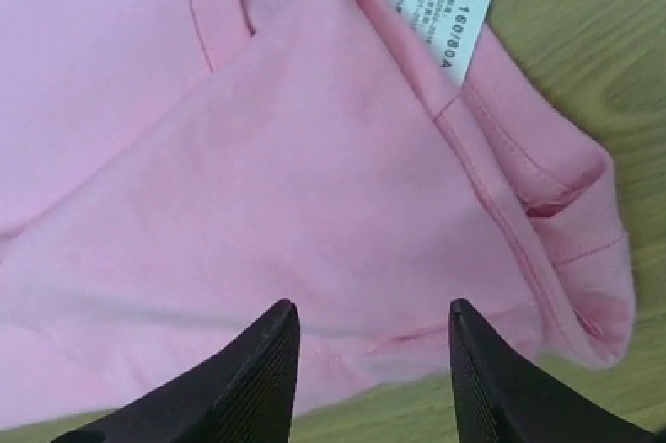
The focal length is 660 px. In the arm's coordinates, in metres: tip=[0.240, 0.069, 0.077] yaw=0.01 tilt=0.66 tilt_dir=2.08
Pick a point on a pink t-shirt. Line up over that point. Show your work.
Pink t-shirt: pixel (147, 117)
Where the gripper would land: (439, 243)
Error right in the picture ≈ -0.109 m
Error up in the picture ≈ 0.033 m
Picture right, in the arm's axes = (cos(yaw), sin(yaw)) = (cos(0.01), sin(0.01)) = (1.000, 0.010)
Picture up, in the arm's axes = (-sin(yaw), cos(yaw)) = (-0.010, 1.000)
Move = error right × picture right + error up × picture up = -0.109 × (1.000, 0.010) + 0.033 × (-0.010, 1.000) = (-0.109, 0.032) m
Goal = tip + move = (0.240, 0.069) + (-0.109, 0.032) = (0.131, 0.101) m
Length of the move = √((-0.109)² + 0.032²) = 0.114 m
Lined up to begin with (within 0.02 m)? 0.114 ≥ 0.02, so no
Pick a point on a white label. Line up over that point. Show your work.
White label: pixel (444, 2)
Where the gripper would land: (439, 243)
Error right in the picture ≈ 0.000 m
Error up in the picture ≈ 0.068 m
Picture right, in the arm's axes = (cos(yaw), sin(yaw)) = (cos(0.01), sin(0.01)) = (1.000, 0.010)
Picture up, in the arm's axes = (-sin(yaw), cos(yaw)) = (-0.010, 1.000)
Move = error right × picture right + error up × picture up = 0.000 × (1.000, 0.010) + 0.068 × (-0.010, 1.000) = (-0.001, 0.068) m
Goal = tip + move = (0.240, 0.069) + (-0.001, 0.068) = (0.239, 0.137) m
Length of the move = √((-0.001)² + 0.068²) = 0.068 m
Lined up to begin with (within 0.02 m)? 0.068 ≥ 0.02, so no
